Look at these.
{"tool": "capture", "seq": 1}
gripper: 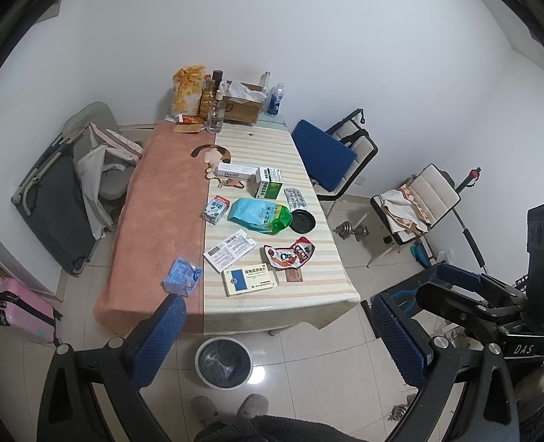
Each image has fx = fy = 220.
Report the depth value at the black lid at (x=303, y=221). Estimated at 0.780 m.
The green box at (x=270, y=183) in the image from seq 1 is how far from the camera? Estimated at 0.744 m.
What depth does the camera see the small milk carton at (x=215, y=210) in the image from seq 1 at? Looks like 0.678 m.
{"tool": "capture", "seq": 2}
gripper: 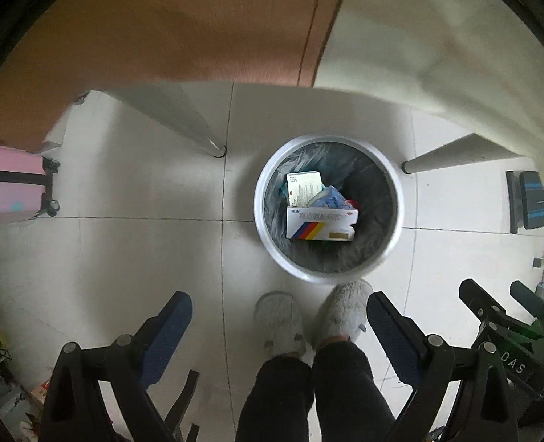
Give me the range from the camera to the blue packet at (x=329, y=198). Maybe 0.447 m.
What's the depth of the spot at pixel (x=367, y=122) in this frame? Roughly 0.629 m from the viewpoint.
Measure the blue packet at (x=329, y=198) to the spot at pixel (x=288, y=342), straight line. Around 0.389 m, point to point.
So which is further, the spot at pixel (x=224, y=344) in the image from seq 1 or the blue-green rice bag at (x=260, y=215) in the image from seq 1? the spot at pixel (x=224, y=344) in the image from seq 1
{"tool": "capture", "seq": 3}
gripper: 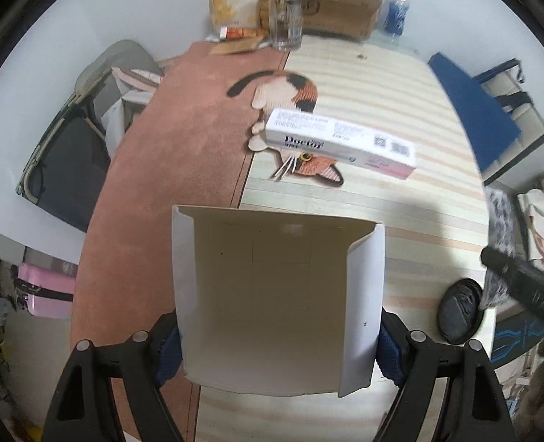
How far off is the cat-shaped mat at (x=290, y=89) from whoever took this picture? The cat-shaped mat at (x=290, y=89) sits about 0.386 m away.
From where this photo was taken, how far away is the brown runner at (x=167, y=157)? Looks like 0.344 m.
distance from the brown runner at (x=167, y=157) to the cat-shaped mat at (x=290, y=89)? It comes to 0.265 m.
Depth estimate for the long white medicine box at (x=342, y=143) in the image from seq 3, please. Depth: 0.291 m.
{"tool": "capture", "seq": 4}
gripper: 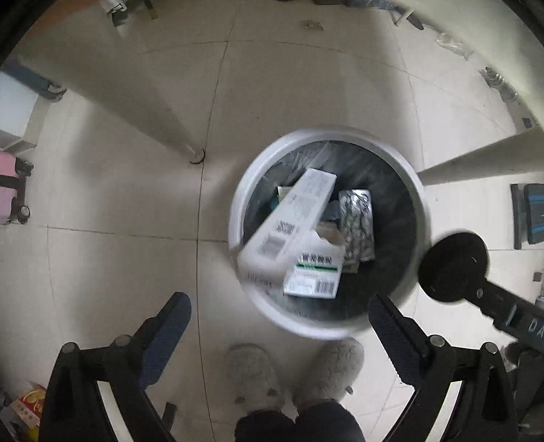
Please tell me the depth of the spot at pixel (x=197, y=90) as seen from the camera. Looks like 0.543 m.
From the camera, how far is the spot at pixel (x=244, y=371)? Estimated at 0.476 m.
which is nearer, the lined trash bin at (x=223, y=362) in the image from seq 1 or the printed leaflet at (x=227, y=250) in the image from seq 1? Closer: the printed leaflet
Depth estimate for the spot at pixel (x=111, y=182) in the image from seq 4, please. The spot at pixel (x=111, y=182) in the image from seq 4 sits about 0.529 m away.
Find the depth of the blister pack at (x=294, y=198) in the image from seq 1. I'd estimate 0.849 m.
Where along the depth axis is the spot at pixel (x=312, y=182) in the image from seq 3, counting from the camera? 0.307 m from the camera.
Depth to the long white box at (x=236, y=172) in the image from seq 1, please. I'd say 0.824 m.
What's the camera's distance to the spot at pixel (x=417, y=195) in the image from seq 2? Estimated at 0.625 m.
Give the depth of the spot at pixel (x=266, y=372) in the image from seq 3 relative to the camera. The depth is 0.083 m.
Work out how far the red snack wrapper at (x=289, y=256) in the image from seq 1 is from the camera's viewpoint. It's 0.667 m away.
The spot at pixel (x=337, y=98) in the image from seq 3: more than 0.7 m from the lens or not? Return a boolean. False
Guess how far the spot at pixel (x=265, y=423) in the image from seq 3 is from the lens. About 0.185 m from the camera.
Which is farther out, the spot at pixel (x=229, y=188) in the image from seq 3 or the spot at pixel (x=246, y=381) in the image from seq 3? The spot at pixel (x=229, y=188) in the image from seq 3 is the farther one.
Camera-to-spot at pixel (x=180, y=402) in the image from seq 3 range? Roughly 0.198 m.
